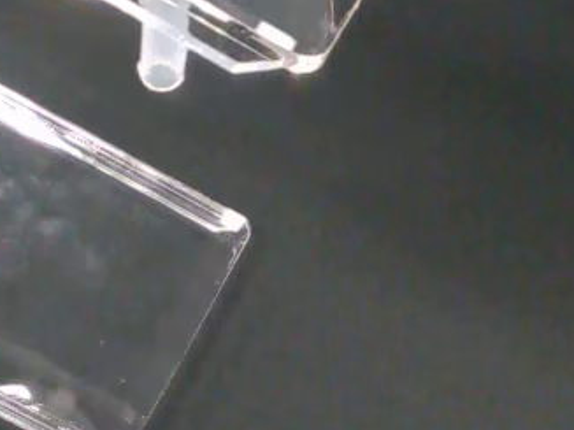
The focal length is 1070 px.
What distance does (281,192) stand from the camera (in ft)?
1.23

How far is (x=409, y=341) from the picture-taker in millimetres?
361

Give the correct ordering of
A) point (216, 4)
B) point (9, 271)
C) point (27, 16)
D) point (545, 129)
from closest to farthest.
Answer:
point (216, 4) < point (9, 271) < point (27, 16) < point (545, 129)

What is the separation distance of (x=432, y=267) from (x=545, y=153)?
0.08 meters

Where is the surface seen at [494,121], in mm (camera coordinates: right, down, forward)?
(81, -36, 419)

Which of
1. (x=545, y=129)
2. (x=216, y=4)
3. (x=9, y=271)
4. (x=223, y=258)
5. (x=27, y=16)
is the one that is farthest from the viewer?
(x=545, y=129)

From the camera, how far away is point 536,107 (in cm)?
42.8

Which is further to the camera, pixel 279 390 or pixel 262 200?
pixel 262 200

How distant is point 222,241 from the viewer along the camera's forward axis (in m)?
0.36

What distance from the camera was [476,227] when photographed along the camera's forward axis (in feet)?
1.28

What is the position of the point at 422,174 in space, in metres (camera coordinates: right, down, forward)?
(0.050, -0.015, 0.397)

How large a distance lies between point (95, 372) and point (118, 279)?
0.105 ft

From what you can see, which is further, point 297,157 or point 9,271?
point 297,157

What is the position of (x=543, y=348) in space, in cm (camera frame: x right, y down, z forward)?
(9.0, 4.7, 37.5)

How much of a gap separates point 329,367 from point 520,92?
15.1cm

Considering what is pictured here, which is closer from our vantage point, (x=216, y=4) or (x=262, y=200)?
(x=216, y=4)

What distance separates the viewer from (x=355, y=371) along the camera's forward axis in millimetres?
350

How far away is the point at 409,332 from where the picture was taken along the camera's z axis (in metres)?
0.36

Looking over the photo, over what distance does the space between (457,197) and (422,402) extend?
0.08 metres

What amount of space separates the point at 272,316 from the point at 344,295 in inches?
1.09

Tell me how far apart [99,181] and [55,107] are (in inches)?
1.25

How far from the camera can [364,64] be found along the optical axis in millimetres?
414

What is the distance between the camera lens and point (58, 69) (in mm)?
374
